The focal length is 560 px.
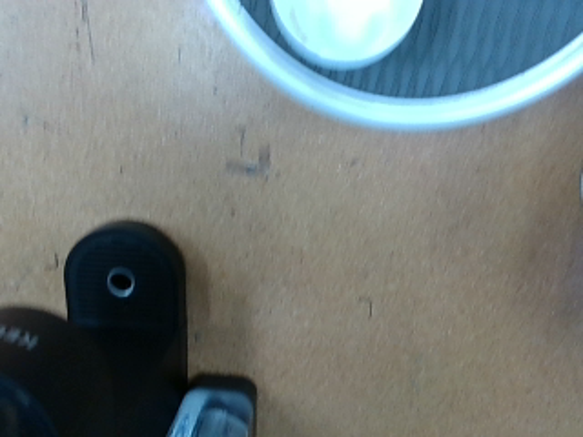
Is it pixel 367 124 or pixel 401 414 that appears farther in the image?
pixel 401 414

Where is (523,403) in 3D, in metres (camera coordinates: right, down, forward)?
(0.243, 0.202, 0.613)

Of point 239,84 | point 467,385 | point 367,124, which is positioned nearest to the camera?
point 367,124

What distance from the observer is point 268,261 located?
1.925 ft

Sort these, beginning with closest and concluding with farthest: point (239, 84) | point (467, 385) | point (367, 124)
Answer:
point (367, 124), point (239, 84), point (467, 385)

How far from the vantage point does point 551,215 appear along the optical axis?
1.802ft

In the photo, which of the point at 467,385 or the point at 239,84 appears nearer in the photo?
the point at 239,84

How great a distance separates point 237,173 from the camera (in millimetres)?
561

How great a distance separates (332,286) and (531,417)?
10.44 inches

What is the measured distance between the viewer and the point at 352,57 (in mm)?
273

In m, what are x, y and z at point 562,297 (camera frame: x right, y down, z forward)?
(0.267, 0.081, 0.574)

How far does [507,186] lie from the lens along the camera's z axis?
54.4cm

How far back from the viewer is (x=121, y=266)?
56.8 cm

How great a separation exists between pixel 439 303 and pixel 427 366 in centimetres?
7.7

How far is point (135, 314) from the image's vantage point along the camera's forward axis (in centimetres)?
58.3

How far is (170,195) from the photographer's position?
0.57 meters

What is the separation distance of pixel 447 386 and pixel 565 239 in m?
0.20

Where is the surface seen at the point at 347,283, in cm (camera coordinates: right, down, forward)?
(4.9, 6.9, 58.7)

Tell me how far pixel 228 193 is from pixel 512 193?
28.1 cm

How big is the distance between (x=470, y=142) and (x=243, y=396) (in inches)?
13.86

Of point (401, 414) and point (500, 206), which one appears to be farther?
point (401, 414)

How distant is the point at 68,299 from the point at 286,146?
27.9 centimetres

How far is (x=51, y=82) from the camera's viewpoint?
0.55 m
